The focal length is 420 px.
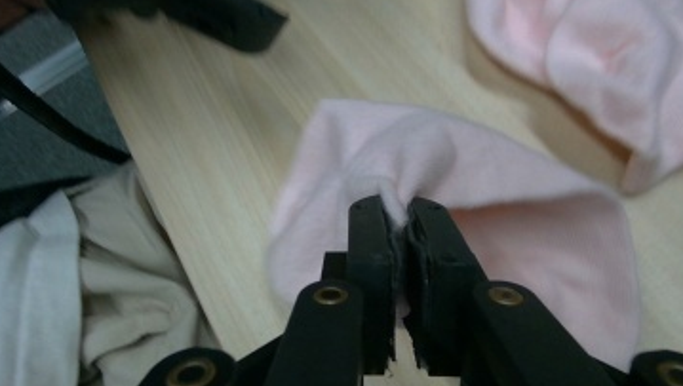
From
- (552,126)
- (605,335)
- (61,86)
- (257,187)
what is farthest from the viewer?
(61,86)

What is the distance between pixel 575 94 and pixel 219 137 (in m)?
0.148

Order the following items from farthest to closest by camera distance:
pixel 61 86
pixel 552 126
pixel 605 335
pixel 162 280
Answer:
1. pixel 61 86
2. pixel 162 280
3. pixel 552 126
4. pixel 605 335

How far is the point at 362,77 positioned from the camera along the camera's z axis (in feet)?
0.621

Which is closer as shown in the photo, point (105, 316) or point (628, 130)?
point (628, 130)

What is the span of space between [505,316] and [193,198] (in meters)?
0.155

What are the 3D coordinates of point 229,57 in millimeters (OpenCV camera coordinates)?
(-56, -68, 212)

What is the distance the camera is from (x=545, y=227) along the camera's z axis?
13.1 centimetres

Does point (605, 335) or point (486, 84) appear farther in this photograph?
point (486, 84)

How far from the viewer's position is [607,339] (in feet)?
0.374

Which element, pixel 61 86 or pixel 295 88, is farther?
pixel 61 86

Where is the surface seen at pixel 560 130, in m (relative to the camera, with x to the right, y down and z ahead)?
(0.086, -0.025, 0.159)

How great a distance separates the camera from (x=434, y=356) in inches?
2.98

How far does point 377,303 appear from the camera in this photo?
0.249ft

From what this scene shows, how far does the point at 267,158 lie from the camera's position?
185mm

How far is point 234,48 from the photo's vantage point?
16.4cm

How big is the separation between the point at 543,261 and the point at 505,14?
10.3 centimetres

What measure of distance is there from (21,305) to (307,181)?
6.10 inches

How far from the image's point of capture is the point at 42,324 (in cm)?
20.0

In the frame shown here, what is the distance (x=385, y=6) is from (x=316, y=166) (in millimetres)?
92

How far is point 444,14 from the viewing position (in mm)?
192

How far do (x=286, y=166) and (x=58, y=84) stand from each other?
3.674ft

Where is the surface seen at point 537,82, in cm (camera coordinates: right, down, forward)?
(8.1, -4.6, 16.8)
